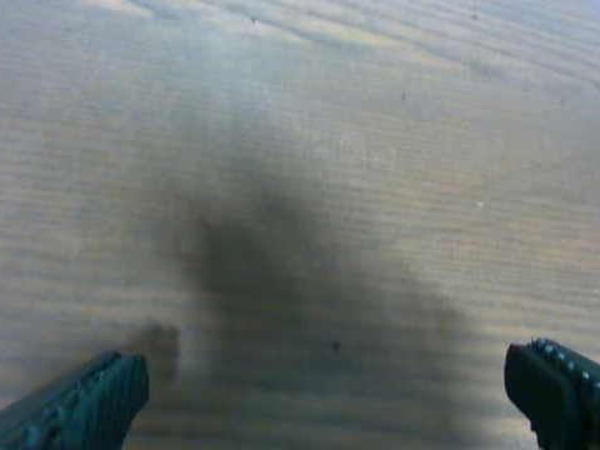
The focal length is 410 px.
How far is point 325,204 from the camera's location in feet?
0.518

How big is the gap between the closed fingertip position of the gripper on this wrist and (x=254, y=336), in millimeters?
40

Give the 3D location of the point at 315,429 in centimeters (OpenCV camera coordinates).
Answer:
(0.5, 6.1, 12.1)

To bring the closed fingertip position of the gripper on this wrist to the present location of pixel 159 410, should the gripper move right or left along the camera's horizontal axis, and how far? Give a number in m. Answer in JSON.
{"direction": "left", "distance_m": 0.045}

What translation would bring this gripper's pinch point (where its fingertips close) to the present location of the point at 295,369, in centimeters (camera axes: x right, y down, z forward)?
(-0.6, 1.1, 3.3)

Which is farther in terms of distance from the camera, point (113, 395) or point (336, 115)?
point (336, 115)

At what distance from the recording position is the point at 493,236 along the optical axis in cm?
16.4

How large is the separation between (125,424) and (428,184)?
137 mm

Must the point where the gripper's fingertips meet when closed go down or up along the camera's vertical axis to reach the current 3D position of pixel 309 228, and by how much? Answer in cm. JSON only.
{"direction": "up", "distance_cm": 3.3}

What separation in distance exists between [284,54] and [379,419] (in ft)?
0.527

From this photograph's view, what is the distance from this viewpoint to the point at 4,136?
149 millimetres

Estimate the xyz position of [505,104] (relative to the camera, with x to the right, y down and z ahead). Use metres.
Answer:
(0.108, -0.063, 0.206)

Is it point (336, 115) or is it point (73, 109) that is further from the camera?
point (336, 115)

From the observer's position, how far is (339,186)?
0.534ft

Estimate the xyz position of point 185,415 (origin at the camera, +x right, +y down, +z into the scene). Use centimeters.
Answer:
(-3.2, 5.4, 11.7)

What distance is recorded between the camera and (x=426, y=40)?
21.9cm

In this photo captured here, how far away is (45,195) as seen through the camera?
0.463 feet

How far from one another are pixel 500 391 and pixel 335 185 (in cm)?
9.6

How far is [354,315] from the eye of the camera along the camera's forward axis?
0.139m

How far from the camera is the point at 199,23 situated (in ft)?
0.633

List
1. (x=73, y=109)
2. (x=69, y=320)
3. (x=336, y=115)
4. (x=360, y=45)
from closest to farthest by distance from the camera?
1. (x=69, y=320)
2. (x=73, y=109)
3. (x=336, y=115)
4. (x=360, y=45)

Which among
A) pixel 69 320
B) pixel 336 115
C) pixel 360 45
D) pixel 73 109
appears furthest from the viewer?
pixel 360 45

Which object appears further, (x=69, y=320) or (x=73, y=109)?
(x=73, y=109)

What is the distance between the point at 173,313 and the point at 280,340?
3.5 cm

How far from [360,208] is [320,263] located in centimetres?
3.0

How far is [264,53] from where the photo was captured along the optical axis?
0.191 m

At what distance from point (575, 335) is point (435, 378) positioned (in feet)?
0.208
